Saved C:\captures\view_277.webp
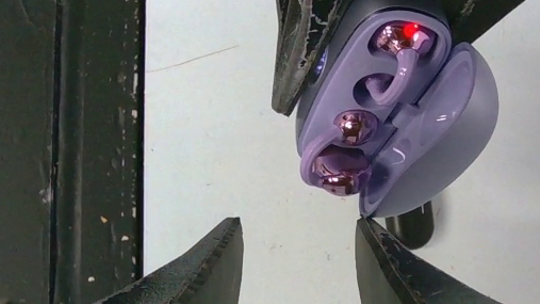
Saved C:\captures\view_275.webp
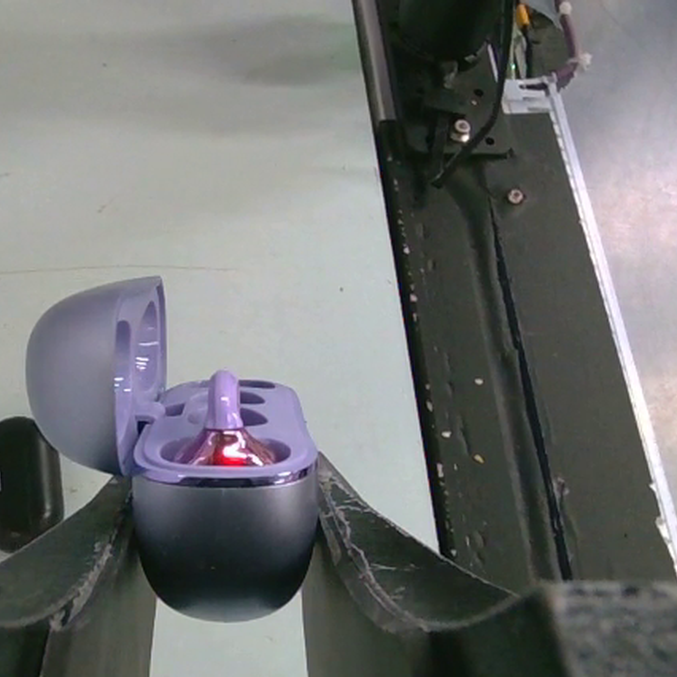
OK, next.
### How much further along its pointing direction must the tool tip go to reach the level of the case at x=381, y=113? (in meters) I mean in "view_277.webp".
0.014 m.

